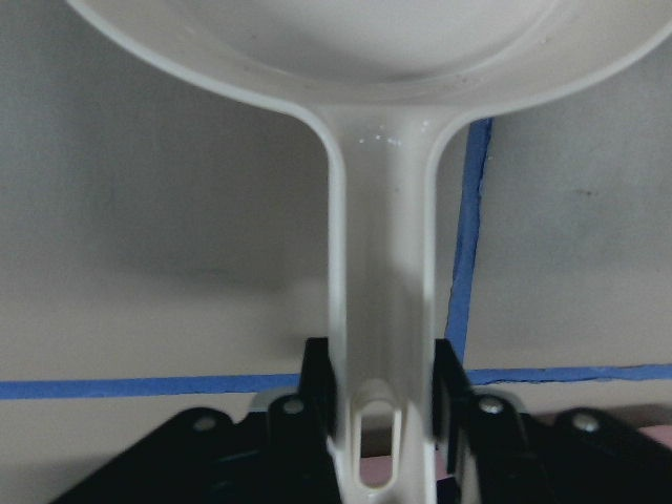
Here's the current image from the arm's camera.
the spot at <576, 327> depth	0.22 metres
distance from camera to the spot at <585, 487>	0.09 metres
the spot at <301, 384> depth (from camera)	0.12 metres
